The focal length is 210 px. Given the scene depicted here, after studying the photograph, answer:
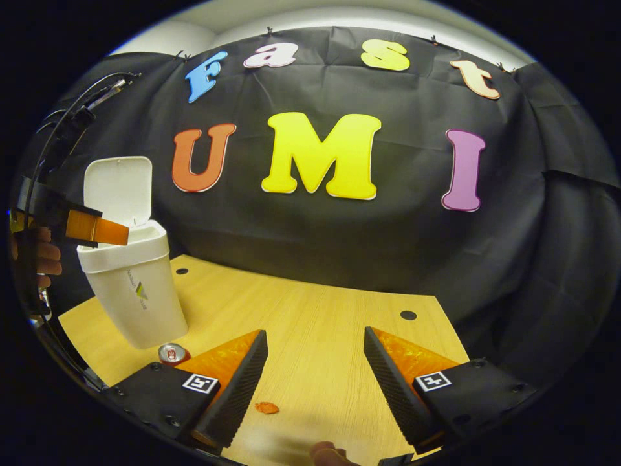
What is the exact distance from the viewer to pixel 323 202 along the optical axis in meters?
0.650

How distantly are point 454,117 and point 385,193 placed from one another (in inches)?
16.66

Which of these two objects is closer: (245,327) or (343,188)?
(245,327)

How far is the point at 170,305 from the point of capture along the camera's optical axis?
384mm

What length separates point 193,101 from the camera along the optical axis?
2.270ft

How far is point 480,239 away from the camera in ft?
1.815

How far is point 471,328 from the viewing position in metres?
0.633

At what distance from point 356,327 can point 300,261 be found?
1.080 feet

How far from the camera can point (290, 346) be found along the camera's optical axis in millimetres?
421

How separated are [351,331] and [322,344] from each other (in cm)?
10.2

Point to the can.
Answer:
[174,354]

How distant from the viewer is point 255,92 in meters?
0.627

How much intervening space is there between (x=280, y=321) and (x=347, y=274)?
0.319 m

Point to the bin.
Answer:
(134, 285)

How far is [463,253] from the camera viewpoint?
0.588m

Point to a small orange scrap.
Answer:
[268, 408]

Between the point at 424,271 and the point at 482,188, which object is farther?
the point at 424,271

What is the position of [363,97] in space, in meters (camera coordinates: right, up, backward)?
(0.174, 0.521, -0.548)

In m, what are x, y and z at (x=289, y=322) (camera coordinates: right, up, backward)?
(-0.058, -0.272, -0.512)

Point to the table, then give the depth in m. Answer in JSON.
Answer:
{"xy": [302, 303], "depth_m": 0.609}

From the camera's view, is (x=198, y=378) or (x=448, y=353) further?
(x=448, y=353)
